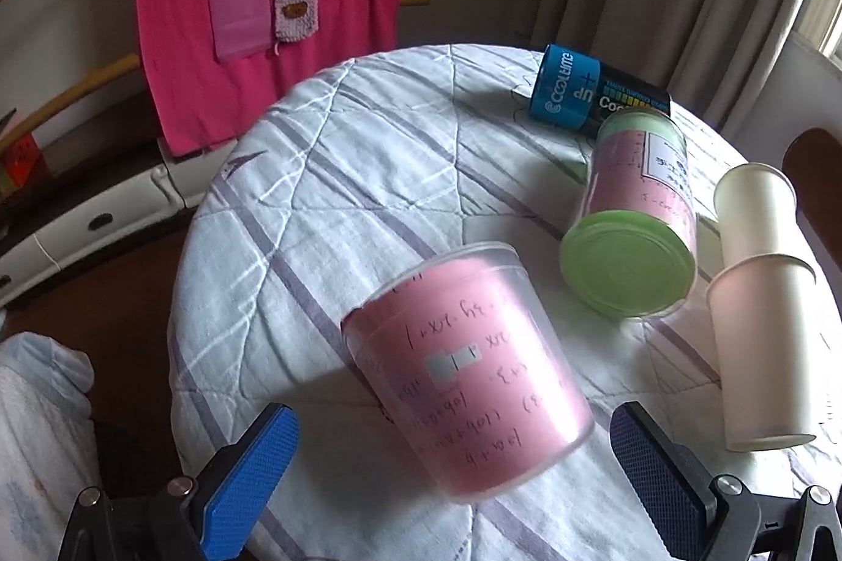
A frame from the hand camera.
Euclidean the bright pink towel located at (206, 101)–the pink cup located at (454, 345): 1022 mm
closer to viewer the pink cup located at (454, 345) vs the bright pink towel located at (206, 101): the pink cup
grip width for the pink cup located at (454, 345): 58 mm
